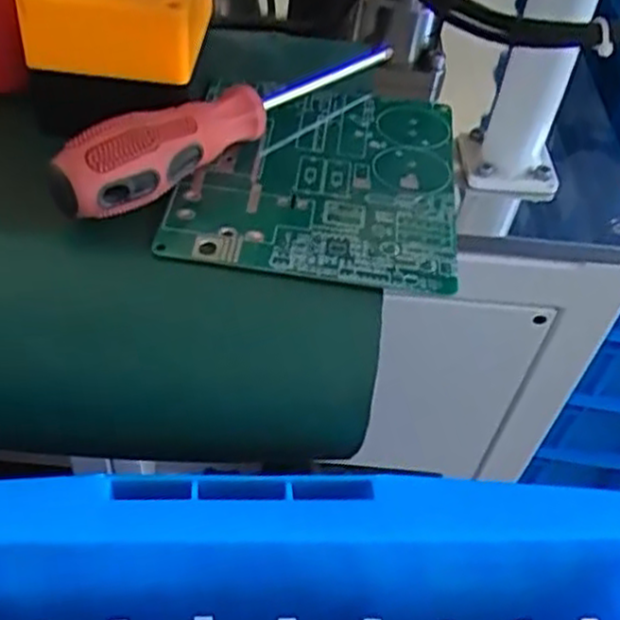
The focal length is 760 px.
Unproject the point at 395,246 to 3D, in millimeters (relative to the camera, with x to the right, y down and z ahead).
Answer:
(35, -26, 323)

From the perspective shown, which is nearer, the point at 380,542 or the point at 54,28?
the point at 380,542

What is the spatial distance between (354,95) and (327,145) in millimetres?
64

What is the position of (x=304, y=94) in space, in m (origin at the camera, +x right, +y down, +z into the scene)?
(-0.003, -0.106, 0.388)

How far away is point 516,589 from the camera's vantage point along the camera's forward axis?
0.31m

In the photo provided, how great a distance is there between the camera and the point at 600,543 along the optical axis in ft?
1.00

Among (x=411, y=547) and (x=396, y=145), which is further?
(x=396, y=145)

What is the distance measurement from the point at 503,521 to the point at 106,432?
6.87 inches

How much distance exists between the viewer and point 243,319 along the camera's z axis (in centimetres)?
31.6

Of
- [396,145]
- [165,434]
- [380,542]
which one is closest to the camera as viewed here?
[380,542]

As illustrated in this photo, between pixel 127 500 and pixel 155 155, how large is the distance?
140 millimetres

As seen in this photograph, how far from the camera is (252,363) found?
1.055 ft

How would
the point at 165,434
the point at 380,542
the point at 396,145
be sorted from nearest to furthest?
1. the point at 380,542
2. the point at 165,434
3. the point at 396,145

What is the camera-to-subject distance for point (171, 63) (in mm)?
389

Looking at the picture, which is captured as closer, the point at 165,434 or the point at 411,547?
the point at 411,547

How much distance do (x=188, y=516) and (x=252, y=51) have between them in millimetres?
277

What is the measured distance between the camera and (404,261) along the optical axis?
31.8cm

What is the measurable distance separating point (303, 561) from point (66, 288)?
0.15 metres

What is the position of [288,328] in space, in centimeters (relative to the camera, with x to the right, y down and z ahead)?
(-0.9, 0.8, 31.4)

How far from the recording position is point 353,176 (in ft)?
1.16

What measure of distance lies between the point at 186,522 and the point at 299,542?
0.04m

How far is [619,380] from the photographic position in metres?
0.87

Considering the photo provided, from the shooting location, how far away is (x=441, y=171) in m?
0.36
